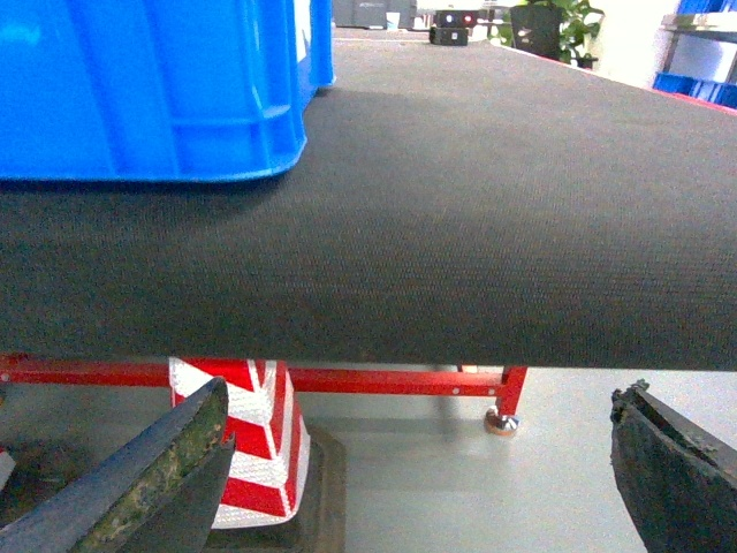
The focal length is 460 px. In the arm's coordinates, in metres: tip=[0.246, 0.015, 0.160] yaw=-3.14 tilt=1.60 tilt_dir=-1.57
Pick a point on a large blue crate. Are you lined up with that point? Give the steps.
Large blue crate: pixel (131, 89)
Spot straight below the gripper: (414, 423)
Offset right in the image ~ -0.109 m
Offset up in the image ~ 0.117 m
Image right, in the arm's axes = (cos(yaw), sin(yaw)) = (cos(-3.14), sin(-3.14)) = (-1.000, -0.002)
Image up, in the arm's axes = (-sin(yaw), cos(yaw)) = (0.002, -1.000)
Move = offset right * image right + offset up * image up = -0.109 * (-1.000, -0.002) + 0.117 * (0.002, -1.000) = (0.109, -0.117) m
New position = tip + move = (0.246, 0.015) + (0.109, -0.117) = (0.355, -0.102) m
Distance to move = sqrt(0.109**2 + (-0.117)**2) = 0.160 m
Lined up (within 0.02 m)? 0.160 >= 0.02, so no
